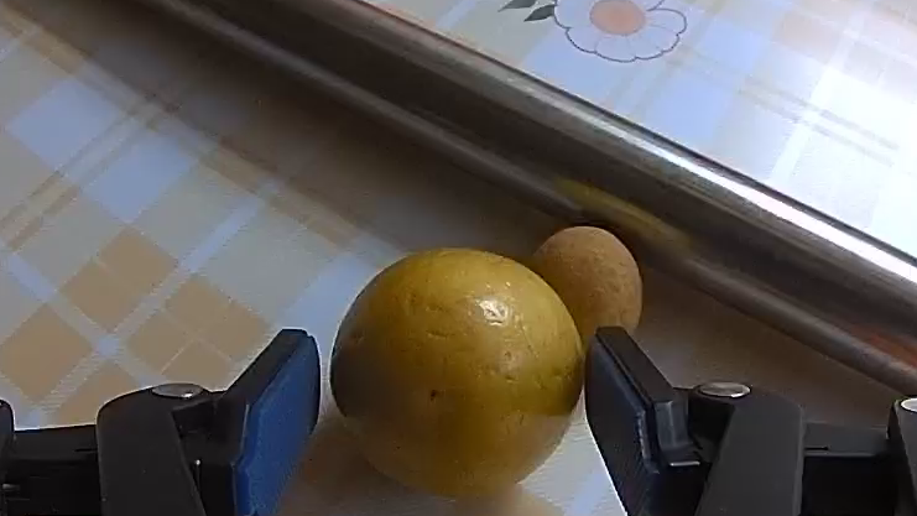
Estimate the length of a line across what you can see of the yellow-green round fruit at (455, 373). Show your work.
Physical size ≈ 4.3 cm
Endpoints: (426, 491), (486, 251)
Apparent size = √((486 − 426)² + (491 − 251)²) = 247 px
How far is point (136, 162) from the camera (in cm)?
23.1
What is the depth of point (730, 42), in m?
0.268
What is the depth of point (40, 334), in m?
0.196
